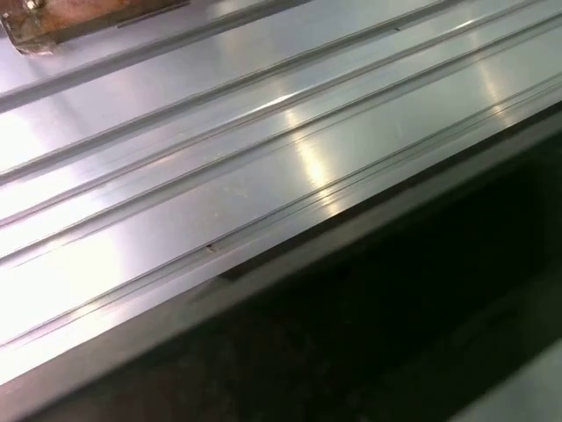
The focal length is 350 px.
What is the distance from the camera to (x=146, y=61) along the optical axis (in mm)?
197

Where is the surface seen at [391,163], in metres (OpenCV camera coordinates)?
(0.066, -0.031, 0.208)

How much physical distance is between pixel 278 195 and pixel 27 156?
0.441 ft

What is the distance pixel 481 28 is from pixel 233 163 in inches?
7.66

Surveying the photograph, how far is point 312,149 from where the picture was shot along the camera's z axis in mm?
205

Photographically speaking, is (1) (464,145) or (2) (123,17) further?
(1) (464,145)

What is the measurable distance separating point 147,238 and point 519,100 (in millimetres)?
249

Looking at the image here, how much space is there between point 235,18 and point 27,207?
0.158m

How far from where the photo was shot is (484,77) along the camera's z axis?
0.749 feet

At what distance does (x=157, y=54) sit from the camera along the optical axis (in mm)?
200

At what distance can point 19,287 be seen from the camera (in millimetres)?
171

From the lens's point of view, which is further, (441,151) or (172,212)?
(441,151)

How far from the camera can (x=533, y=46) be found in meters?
0.237

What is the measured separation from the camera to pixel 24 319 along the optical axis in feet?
0.551

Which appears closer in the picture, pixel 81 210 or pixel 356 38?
pixel 81 210

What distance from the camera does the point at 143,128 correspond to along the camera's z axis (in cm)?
19.2

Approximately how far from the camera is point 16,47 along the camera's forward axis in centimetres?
18.3

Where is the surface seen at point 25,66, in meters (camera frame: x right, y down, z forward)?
(-0.139, -0.081, 0.187)

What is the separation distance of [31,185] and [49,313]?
0.066 metres

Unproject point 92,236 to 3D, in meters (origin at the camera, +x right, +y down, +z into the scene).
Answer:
(-0.098, 0.011, 0.180)

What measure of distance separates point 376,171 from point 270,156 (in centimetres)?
6.4
